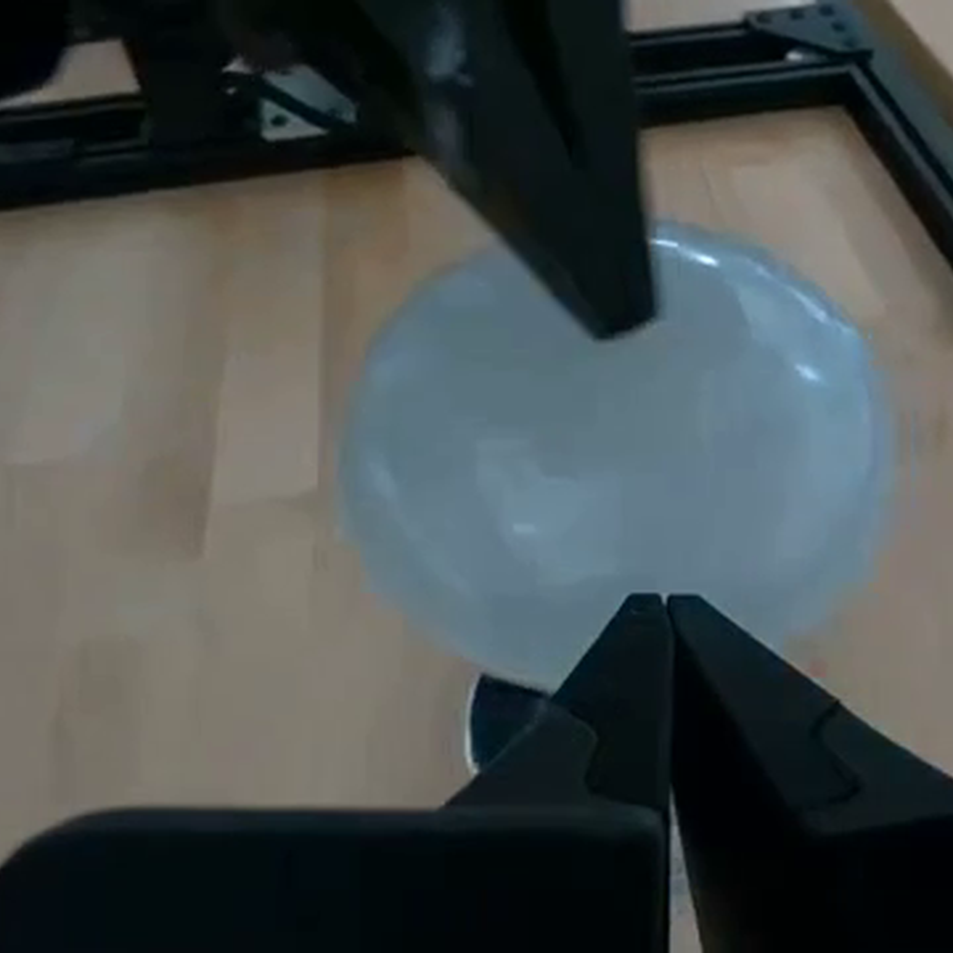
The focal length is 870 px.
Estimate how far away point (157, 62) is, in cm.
43.8
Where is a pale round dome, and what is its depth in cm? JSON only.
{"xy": [581, 472], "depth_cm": 14.8}
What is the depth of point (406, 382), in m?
0.158
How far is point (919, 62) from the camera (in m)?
0.545
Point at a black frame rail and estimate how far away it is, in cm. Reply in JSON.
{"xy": [22, 157], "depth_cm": 45.8}
